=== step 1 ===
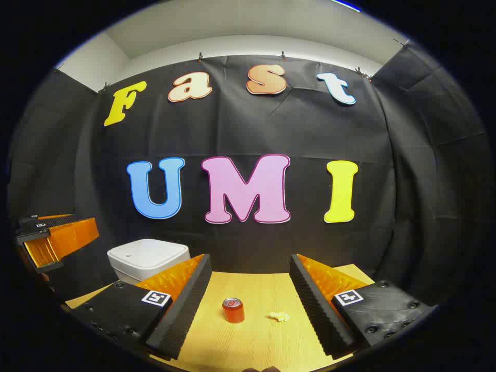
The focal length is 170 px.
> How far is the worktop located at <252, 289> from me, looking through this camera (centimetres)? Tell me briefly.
About 55.3 cm from the camera.
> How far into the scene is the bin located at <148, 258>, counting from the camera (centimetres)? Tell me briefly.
Its depth is about 30.7 cm.
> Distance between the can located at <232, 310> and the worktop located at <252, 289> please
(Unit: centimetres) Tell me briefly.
Somewhere around 25.0 cm.
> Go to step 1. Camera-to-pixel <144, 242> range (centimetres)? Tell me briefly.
I'd say 42.0 cm.
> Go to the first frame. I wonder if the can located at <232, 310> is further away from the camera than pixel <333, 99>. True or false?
False.
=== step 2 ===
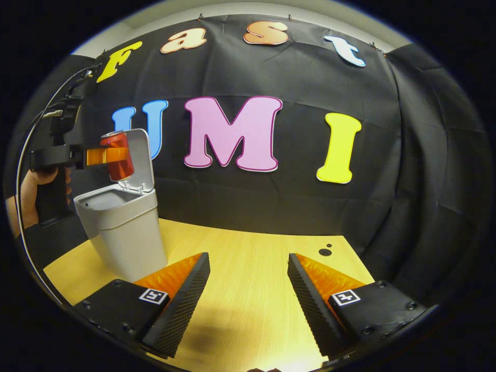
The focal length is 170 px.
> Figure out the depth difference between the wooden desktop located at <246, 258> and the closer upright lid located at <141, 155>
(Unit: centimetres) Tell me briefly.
I'd say 16.5 cm.
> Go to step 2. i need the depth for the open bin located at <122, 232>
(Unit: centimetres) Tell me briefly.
About 27.8 cm from the camera.
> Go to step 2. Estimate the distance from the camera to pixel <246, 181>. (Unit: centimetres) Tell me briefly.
I'd estimate 59.8 cm.
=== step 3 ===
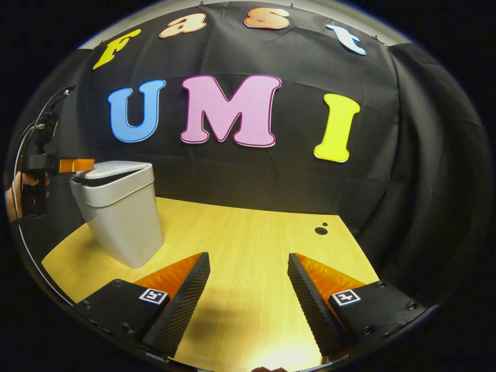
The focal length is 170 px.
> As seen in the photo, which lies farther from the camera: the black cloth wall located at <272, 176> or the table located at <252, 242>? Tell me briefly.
The black cloth wall is further away.
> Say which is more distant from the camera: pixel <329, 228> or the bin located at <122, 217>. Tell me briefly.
Pixel <329, 228> is deeper.
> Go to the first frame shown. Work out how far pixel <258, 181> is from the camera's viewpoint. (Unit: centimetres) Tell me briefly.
Looks like 62.5 cm.
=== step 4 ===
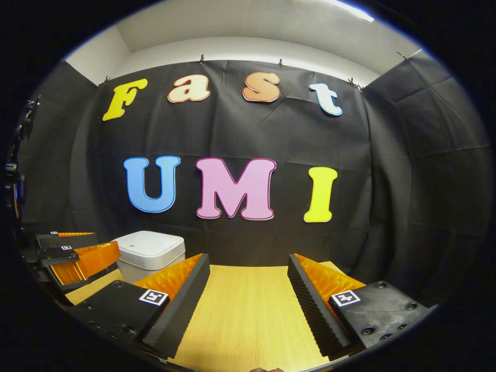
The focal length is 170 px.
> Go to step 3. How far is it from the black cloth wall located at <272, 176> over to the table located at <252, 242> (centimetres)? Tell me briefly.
About 29.1 cm, straight-line.
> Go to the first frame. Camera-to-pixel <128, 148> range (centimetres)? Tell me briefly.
63.3 cm or so.
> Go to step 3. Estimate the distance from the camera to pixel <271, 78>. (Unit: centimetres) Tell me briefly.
Approximately 44.6 cm.
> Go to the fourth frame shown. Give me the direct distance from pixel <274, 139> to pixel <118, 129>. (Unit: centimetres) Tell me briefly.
~82.4 cm
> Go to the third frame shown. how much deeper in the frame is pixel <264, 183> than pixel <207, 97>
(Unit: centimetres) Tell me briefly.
16.2 cm more distance.
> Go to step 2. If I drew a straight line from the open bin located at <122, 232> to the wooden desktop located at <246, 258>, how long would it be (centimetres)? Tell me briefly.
Close to 40.9 cm.
